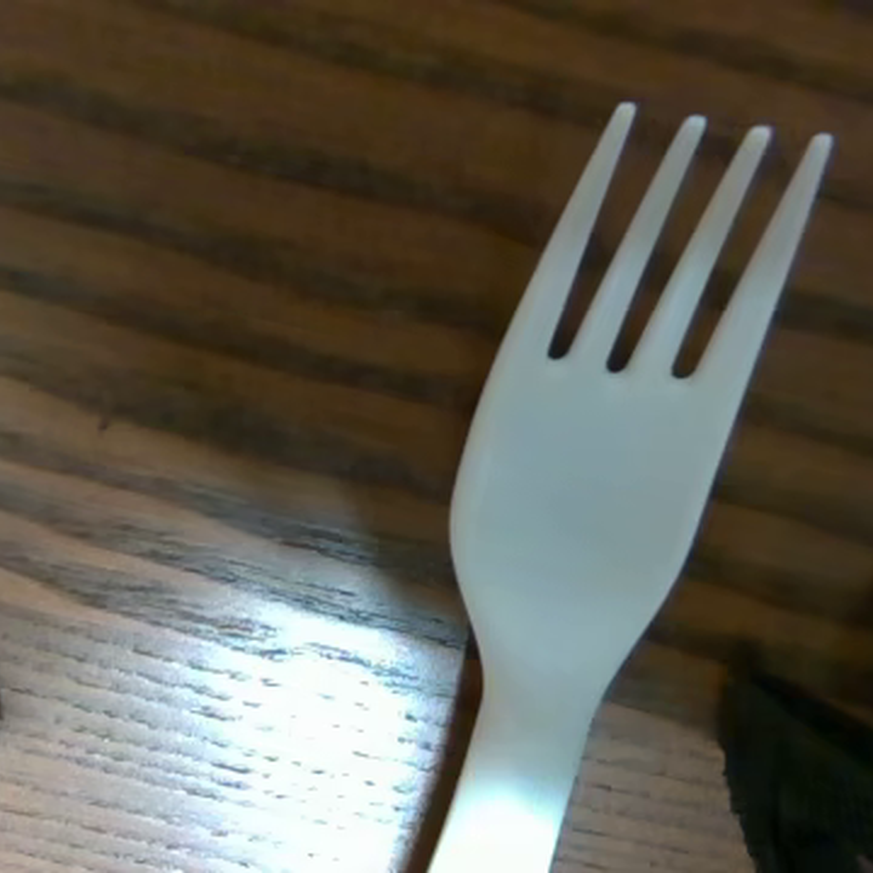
To line the gripper up with the fork at pixel (595,447), it needs to move 2.7cm to the right.
Seen from the hand camera, aiming at the fork at pixel (595,447) calls for a shift up.
